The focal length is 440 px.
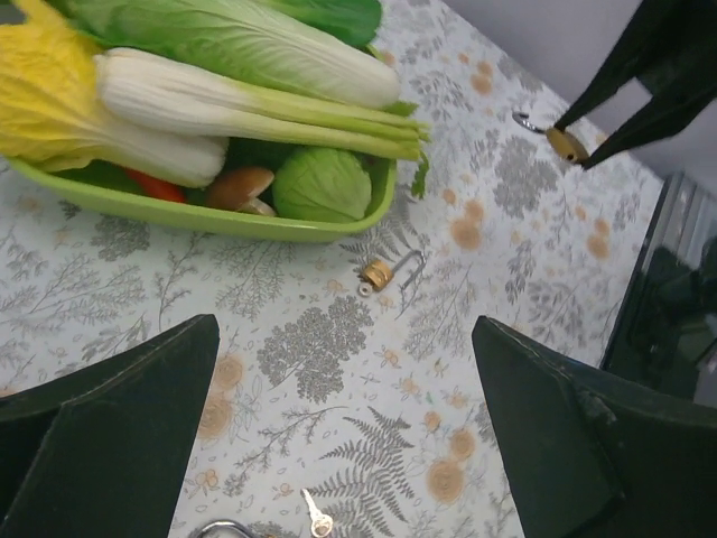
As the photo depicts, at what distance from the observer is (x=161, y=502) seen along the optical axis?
10.7 cm

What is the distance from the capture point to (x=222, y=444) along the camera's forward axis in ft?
1.259

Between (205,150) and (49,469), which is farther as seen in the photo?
(205,150)

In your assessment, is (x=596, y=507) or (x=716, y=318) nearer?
(x=596, y=507)

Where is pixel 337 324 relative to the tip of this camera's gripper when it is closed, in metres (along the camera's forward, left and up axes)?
(0.310, 0.011, -0.036)

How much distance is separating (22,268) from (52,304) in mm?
43

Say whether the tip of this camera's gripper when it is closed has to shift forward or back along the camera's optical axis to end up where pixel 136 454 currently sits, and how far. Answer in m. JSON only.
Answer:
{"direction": "back", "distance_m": 0.055}

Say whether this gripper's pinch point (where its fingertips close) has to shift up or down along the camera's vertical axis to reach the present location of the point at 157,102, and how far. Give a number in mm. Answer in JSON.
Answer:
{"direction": "up", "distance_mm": 145}

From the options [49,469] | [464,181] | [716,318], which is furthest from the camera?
[716,318]

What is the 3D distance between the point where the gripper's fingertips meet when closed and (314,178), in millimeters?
280

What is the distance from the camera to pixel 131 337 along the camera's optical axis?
393 millimetres

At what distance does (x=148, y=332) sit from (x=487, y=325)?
13.74 inches

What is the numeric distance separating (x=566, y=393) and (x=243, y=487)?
1.170 ft

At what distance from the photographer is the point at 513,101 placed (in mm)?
694

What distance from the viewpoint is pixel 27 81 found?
0.307 metres

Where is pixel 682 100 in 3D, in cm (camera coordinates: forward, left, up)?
(30.2, -23.2, 12.0)

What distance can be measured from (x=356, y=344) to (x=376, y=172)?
183mm

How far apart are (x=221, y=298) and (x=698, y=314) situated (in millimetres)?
605

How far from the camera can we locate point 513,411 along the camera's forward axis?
0.377ft

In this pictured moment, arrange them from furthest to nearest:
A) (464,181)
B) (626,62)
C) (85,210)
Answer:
1. (464,181)
2. (85,210)
3. (626,62)

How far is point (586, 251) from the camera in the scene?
61.6 cm

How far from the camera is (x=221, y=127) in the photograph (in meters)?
0.355

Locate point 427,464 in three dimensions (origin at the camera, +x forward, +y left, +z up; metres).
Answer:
(0.432, -0.077, -0.189)

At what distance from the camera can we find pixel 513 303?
0.541 meters

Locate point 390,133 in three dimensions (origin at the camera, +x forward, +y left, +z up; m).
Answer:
(0.434, -0.040, 0.137)

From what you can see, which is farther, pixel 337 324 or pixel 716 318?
pixel 716 318

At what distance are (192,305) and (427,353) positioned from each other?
24.9 cm
